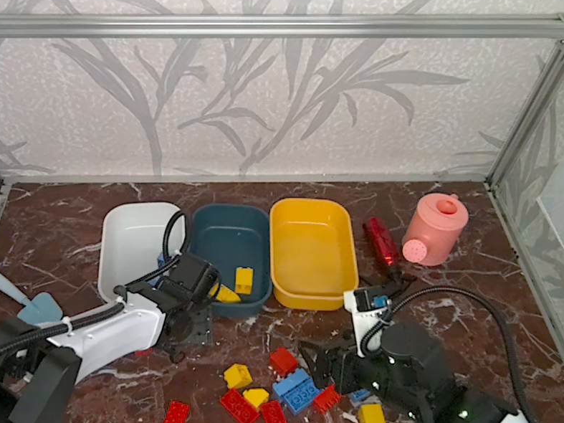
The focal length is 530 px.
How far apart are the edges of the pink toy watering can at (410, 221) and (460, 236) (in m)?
0.11
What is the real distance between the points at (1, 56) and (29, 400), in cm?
77.9
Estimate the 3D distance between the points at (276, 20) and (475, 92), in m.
0.46
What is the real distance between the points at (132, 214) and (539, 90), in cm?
86.4
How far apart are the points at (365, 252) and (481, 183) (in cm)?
37.4
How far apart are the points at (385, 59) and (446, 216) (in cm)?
33.0
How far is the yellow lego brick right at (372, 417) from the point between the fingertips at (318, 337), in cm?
16.6
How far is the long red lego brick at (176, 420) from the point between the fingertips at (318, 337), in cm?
27.0
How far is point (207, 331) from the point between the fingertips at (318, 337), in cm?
17.7
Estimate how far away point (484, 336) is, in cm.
98.1
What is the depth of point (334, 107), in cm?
113.6
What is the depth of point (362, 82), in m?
1.09
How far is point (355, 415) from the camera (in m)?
0.88
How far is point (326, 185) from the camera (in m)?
1.23
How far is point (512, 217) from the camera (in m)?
1.21
